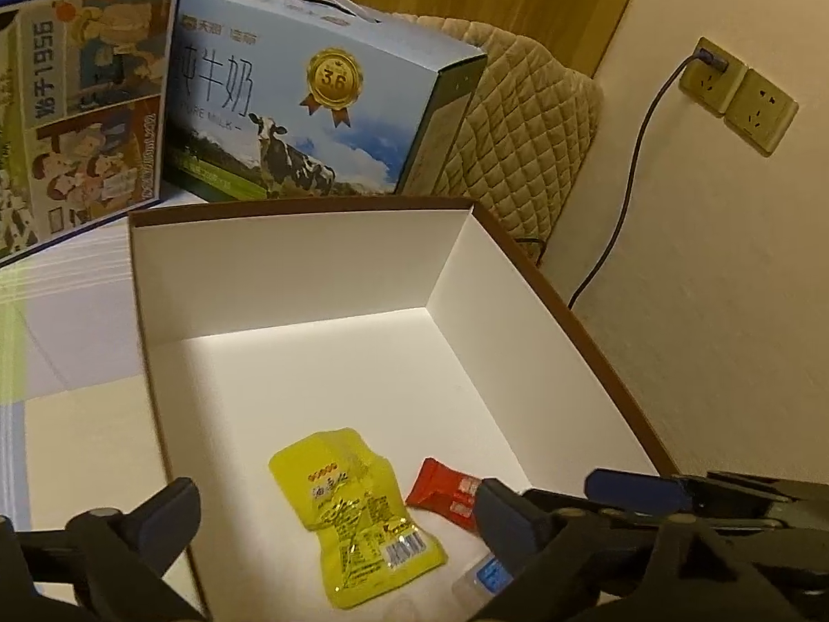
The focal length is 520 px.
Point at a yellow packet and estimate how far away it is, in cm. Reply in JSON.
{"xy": [342, 491], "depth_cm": 29.6}
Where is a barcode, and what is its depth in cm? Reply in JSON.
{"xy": [411, 544], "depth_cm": 29.4}
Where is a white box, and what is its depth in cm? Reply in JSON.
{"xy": [399, 319], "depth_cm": 42.7}
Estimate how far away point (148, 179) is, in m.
0.42
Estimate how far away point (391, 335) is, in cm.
41.4
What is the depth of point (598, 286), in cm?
75.6
